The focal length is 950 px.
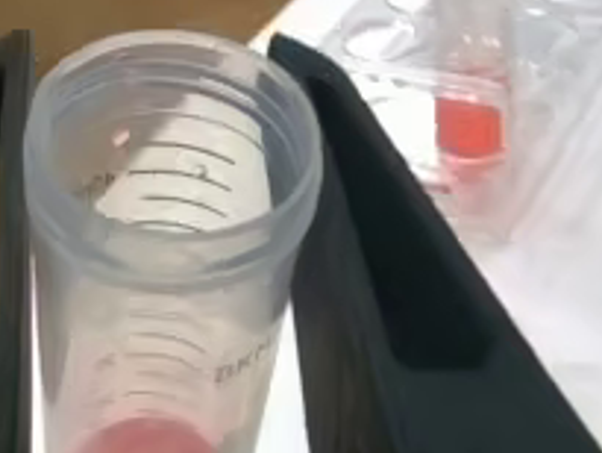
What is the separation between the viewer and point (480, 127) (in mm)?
383

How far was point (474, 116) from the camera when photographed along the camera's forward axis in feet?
1.243

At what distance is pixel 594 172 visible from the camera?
16.81 inches

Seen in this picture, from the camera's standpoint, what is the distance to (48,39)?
1974 millimetres

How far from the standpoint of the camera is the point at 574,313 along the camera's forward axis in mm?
375

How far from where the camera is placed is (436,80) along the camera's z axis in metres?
0.364

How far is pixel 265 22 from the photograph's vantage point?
1.912 metres

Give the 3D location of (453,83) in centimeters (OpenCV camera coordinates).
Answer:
(5.3, -5.2, 36.3)

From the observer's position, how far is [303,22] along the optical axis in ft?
1.778

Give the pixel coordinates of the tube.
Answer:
(168,260)

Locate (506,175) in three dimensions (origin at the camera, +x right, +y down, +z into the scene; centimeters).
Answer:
(8.3, -2.3, 43.1)
